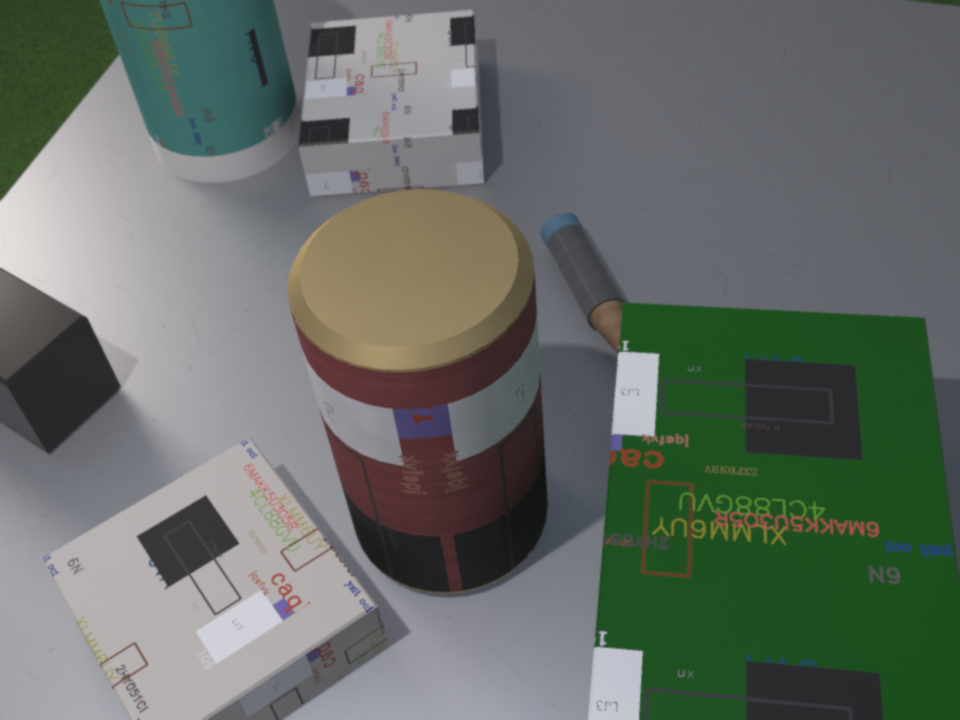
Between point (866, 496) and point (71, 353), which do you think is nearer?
point (866, 496)

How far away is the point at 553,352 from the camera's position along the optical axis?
451 mm

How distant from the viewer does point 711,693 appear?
0.303 meters

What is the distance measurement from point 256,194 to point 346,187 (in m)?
0.041

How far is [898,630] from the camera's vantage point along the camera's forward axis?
0.310m

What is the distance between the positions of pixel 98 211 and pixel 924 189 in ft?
1.153

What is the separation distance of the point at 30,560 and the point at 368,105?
0.229m

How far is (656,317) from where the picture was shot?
385mm

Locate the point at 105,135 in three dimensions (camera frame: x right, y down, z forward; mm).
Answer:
(-174, -105, 556)

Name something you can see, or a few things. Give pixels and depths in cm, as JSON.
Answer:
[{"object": "marker", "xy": [585, 275], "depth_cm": 45.3}, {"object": "can", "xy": [428, 383], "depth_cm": 30.2}]

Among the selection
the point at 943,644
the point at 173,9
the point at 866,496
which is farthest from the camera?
the point at 173,9

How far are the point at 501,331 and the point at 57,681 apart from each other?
0.193m

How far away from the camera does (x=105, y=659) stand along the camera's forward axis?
1.156 ft

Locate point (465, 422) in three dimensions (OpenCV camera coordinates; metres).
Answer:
(-0.004, 0.017, 0.318)

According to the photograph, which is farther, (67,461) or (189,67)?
(189,67)

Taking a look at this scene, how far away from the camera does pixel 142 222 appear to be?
1.690 ft

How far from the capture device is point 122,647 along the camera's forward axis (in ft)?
1.163

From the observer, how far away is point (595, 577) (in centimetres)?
38.9
